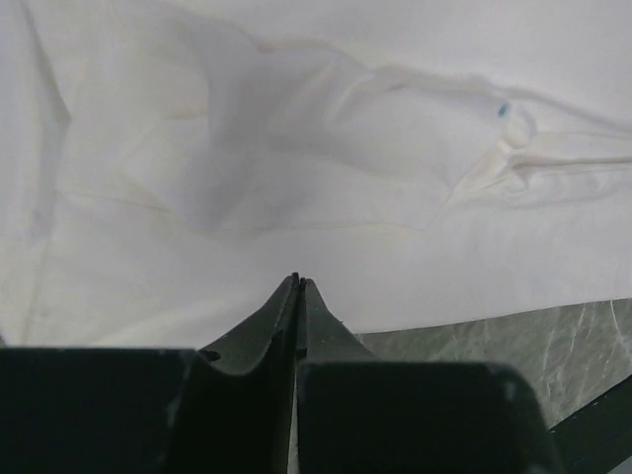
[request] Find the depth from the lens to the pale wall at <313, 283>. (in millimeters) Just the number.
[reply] No pale wall in view.
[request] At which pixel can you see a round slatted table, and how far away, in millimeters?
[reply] No round slatted table in this image.
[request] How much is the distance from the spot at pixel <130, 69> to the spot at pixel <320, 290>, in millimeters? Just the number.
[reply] 155
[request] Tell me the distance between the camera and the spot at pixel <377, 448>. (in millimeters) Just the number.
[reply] 29
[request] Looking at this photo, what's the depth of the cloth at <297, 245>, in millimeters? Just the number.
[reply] 227
